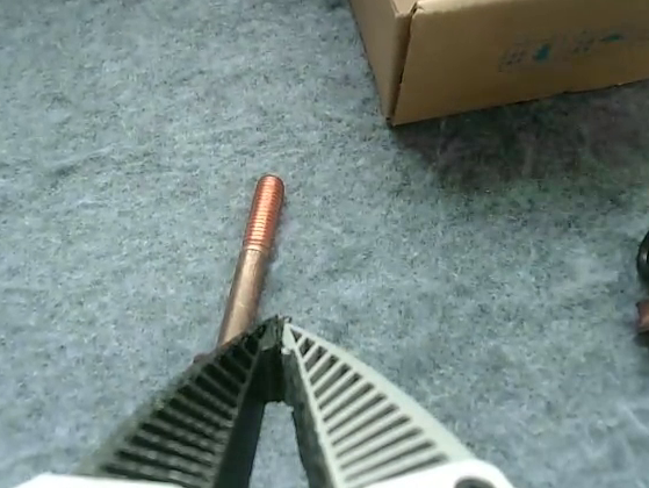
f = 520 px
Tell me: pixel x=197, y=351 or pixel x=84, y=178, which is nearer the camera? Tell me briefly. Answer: Pixel x=197, y=351 is closer to the camera.
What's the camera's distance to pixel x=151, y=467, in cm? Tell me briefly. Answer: The camera is 7.9 centimeters from pixel x=151, y=467.
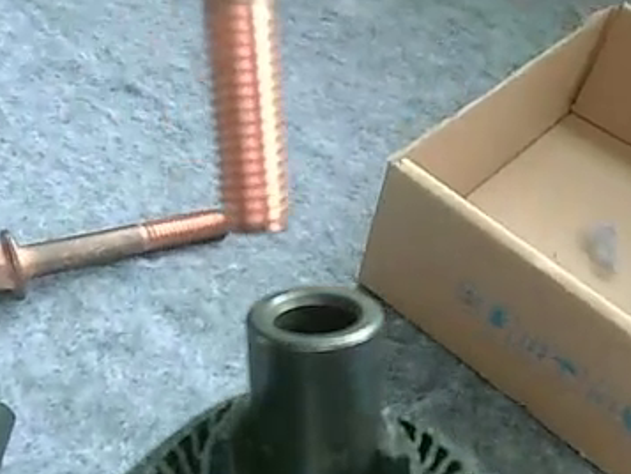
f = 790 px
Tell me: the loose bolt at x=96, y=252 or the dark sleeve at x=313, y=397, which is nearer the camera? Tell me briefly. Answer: The dark sleeve is closer to the camera.
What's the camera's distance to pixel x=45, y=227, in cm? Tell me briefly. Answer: The camera is 25.6 centimeters from pixel x=45, y=227.
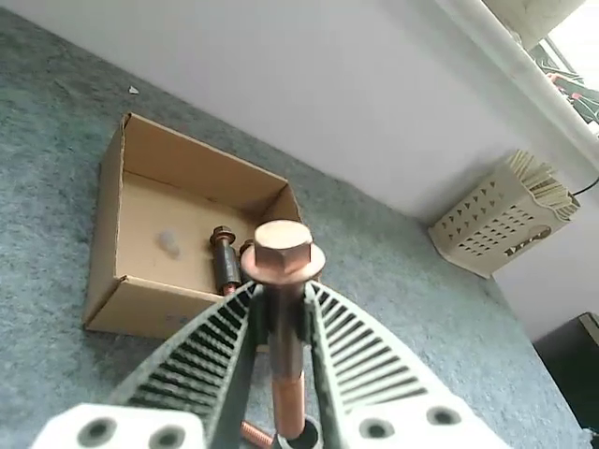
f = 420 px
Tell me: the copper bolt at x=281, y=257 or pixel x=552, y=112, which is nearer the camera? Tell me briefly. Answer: The copper bolt at x=281, y=257 is closer to the camera.
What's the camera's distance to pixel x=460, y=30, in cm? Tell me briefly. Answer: The camera is 45.0 centimeters from pixel x=460, y=30.
